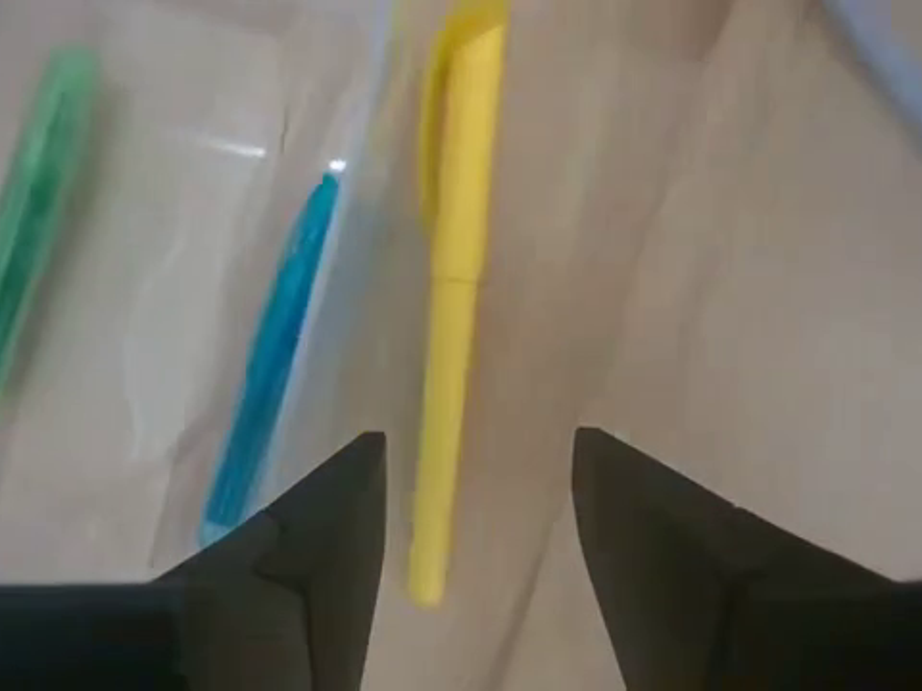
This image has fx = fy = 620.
Prompt: The arm nudges the green marker at <14, 231> directly toward the yellow marker at <452, 288>. In which image direction does the green marker at <14, 231> move, left or right?
Response: right

Prompt: Is it accurate to tell a viewer of this photo that the yellow marker at <452, 288> sits on the left side of the green marker at <14, 231>?
Response: no

